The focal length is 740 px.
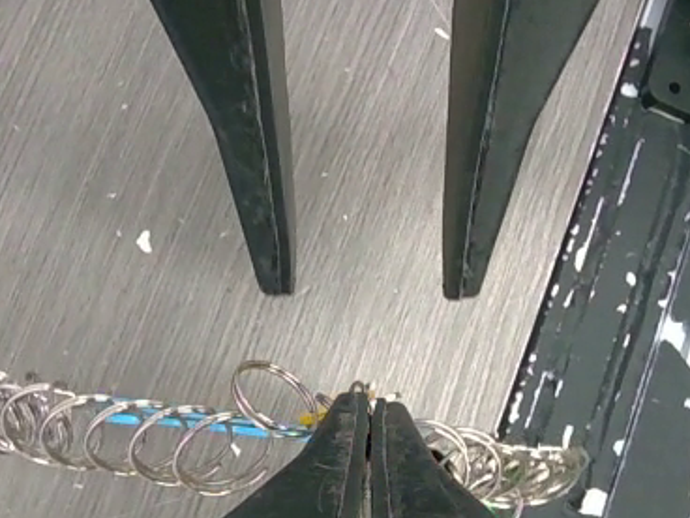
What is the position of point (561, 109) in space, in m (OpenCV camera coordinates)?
(0.114, -0.078, 0.389)

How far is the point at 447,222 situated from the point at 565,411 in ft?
0.811

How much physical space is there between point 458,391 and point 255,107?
26.5 cm

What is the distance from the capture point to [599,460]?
1.149ft

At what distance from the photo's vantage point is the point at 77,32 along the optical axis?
0.375 meters

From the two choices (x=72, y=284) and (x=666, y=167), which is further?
(x=666, y=167)

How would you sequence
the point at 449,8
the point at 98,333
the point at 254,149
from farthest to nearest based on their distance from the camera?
the point at 449,8 > the point at 98,333 > the point at 254,149

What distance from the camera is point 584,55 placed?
39.7 centimetres

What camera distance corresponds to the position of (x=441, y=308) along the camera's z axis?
0.362 meters

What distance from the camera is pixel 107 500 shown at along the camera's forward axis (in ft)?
1.083

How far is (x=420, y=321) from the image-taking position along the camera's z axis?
359mm

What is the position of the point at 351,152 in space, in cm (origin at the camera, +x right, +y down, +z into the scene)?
(0.4, -5.2, 37.4)

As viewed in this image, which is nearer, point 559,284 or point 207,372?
point 207,372

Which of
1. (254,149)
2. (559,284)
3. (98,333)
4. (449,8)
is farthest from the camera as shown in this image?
(449,8)

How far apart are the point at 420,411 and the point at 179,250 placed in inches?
5.49

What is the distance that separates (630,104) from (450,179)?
0.975 ft

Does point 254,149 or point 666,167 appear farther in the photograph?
point 666,167

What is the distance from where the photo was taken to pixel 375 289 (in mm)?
361

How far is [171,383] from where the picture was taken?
0.343 meters

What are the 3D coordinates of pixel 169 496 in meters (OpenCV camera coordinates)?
(-0.081, 0.109, 0.333)

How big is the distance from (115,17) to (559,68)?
0.319 m

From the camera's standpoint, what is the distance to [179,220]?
1.181ft

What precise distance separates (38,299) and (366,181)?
16.6 centimetres
